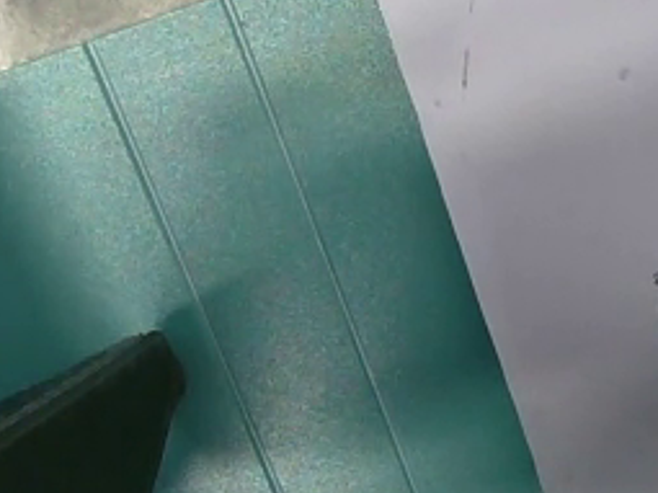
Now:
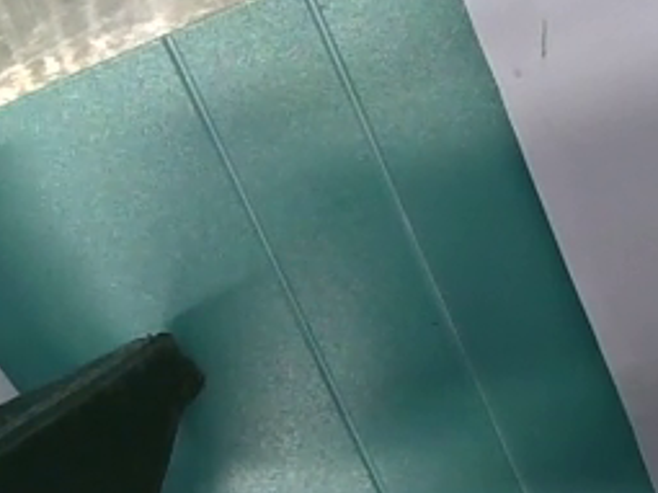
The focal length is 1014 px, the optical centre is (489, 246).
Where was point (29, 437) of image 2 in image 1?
on the gripper
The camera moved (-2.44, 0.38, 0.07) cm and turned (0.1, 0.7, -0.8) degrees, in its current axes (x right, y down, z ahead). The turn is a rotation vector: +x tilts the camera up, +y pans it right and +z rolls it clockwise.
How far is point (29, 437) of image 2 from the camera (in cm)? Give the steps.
Match in image 1: it moves with the camera, so can't triangulate
Depth by eye ≈ 10.4 cm
